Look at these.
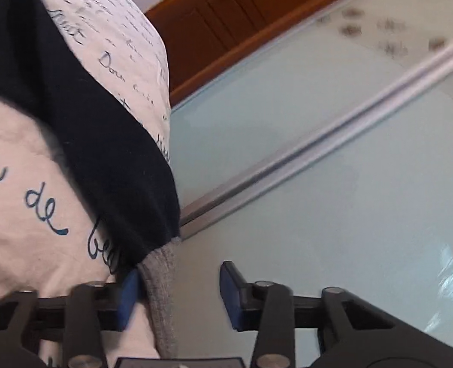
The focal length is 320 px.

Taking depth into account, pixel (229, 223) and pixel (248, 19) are 2.023 m apart.
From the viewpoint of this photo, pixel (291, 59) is 1.081 m away.
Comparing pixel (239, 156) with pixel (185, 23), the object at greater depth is pixel (185, 23).
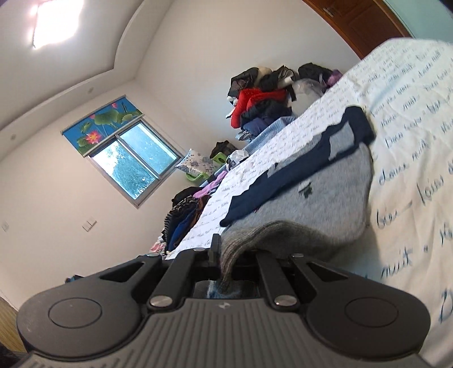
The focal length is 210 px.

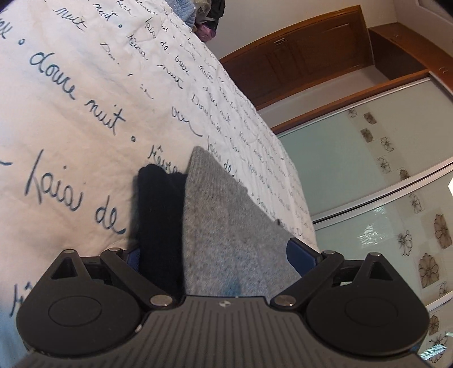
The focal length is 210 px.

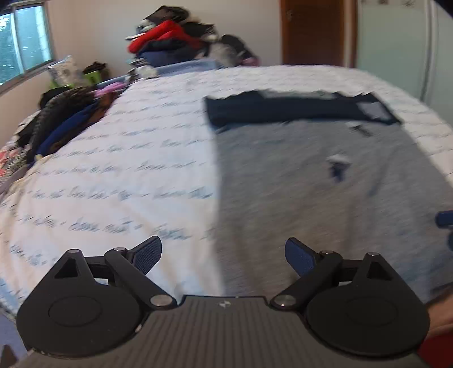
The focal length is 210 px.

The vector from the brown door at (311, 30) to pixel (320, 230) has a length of 2.763 m.
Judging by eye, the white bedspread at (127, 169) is 0.309 m from the camera.
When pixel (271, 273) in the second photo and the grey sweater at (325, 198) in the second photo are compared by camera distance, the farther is the grey sweater at (325, 198) in the second photo.
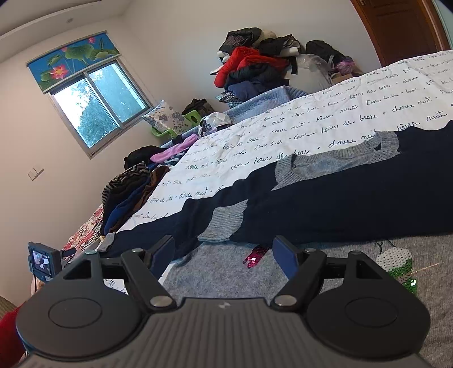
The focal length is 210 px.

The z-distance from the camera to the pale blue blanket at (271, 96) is 0.950 m.
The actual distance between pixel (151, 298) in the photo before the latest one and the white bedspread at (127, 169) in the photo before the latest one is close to 0.289 m.
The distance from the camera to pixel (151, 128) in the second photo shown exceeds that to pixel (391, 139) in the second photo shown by 2.783 m.
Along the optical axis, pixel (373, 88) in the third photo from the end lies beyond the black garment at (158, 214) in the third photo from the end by 1.090 m.
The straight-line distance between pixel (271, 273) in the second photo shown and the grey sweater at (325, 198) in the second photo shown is 0.271 m.
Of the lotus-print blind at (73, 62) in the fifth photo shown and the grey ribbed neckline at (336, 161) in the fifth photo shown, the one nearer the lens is the grey ribbed neckline.
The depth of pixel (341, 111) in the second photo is 0.501 m.
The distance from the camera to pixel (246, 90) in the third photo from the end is 2.356 m.
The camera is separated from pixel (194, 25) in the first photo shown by 2.159 m.
